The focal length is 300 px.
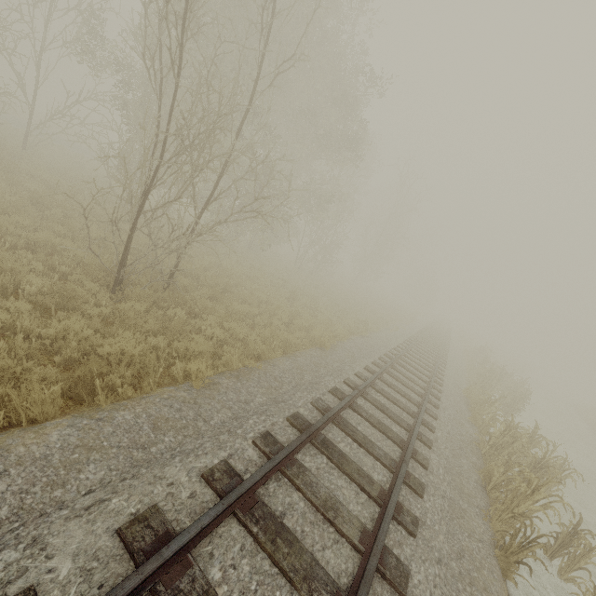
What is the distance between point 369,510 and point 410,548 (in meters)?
0.65

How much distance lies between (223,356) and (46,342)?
10.4 ft

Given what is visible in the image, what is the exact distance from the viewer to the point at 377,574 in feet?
11.5

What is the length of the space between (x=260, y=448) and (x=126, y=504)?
1.83 m

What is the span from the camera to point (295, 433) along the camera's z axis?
509 cm

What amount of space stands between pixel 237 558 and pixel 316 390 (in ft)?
13.2

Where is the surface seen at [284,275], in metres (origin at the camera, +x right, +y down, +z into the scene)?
(-0.87, -1.47, 19.14)

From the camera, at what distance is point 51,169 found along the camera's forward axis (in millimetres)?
15133

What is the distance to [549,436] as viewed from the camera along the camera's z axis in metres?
17.4

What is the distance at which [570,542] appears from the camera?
6.33 meters

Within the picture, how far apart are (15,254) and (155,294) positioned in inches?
116

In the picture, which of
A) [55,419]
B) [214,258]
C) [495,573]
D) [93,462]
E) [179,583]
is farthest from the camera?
[214,258]

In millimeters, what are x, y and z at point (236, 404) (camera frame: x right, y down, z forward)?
(-1090, 1877, 5246)

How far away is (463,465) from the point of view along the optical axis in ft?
23.9

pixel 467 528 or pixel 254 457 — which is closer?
pixel 254 457

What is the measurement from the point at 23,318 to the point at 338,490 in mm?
5710

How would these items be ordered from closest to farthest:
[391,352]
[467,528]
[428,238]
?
[467,528] < [391,352] < [428,238]

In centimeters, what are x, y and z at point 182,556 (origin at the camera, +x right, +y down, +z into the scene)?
(-104, 231, 267)

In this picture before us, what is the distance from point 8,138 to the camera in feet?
53.2

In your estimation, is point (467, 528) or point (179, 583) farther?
point (467, 528)

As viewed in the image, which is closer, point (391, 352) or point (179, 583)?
point (179, 583)

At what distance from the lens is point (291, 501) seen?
382 centimetres
